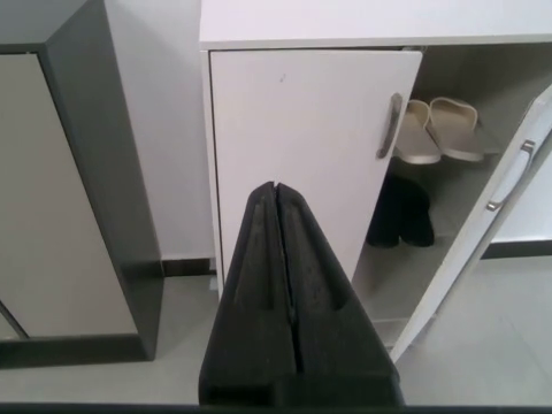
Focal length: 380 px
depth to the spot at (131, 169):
83 centimeters.
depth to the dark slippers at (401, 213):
81 centimeters.
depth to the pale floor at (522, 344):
114 centimeters.
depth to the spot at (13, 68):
44 centimeters.
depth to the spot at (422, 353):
110 centimeters.
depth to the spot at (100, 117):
63 centimeters.
